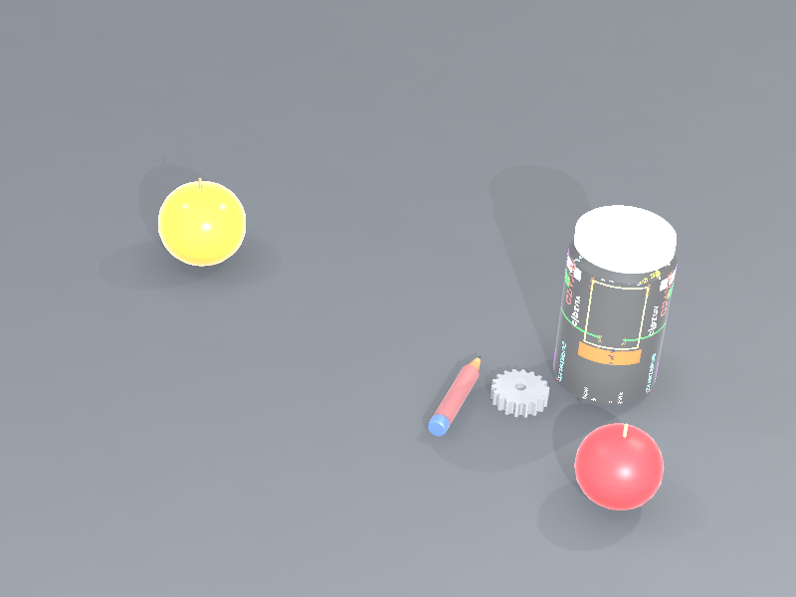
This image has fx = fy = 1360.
Tell me the depth offset from the marker at (455, 398) to the point at (7, 141). 32.9 cm
Tell me the depth offset from the jar at (615, 304) to the point at (234, 201). 17.6 cm
What distance is the gear at (519, 393) from the camera at? 104.6 cm
